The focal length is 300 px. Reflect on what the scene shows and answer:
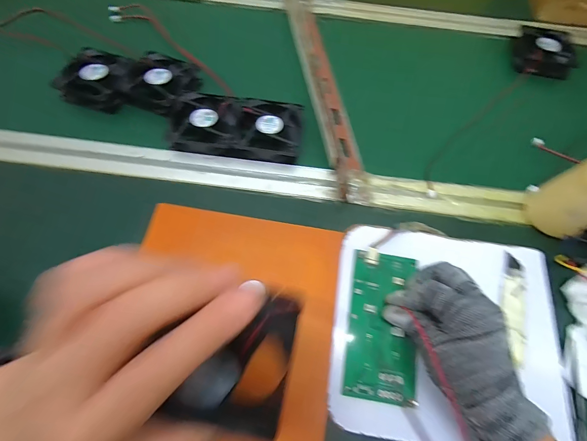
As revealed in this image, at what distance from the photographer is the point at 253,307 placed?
128mm

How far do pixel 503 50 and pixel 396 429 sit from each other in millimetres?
548

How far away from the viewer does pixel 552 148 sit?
40.6cm

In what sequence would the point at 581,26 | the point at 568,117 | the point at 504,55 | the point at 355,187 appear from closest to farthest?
the point at 355,187 < the point at 568,117 < the point at 504,55 < the point at 581,26

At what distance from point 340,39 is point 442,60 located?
17.4 centimetres

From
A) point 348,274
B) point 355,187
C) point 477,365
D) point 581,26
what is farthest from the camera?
point 581,26

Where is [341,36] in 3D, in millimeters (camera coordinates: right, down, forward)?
(79, -304, 501)

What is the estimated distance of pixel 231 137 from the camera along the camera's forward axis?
0.368 metres

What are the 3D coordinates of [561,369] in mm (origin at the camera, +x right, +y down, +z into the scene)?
(249, 138, 282)

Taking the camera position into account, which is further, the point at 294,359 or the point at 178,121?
the point at 178,121

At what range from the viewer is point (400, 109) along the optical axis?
1.757ft

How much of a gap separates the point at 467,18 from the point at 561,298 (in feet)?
1.455

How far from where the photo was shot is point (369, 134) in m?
0.546

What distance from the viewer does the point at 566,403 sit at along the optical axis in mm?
271

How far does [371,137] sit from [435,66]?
0.151m

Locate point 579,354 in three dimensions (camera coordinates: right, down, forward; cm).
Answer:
(27.5, 12.9, 29.2)

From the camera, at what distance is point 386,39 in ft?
1.665

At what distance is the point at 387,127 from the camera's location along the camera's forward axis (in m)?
0.543

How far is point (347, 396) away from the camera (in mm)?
268

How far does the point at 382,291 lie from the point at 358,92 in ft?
1.229

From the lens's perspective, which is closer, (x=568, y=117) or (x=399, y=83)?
(x=568, y=117)

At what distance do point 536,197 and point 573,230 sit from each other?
0.052m
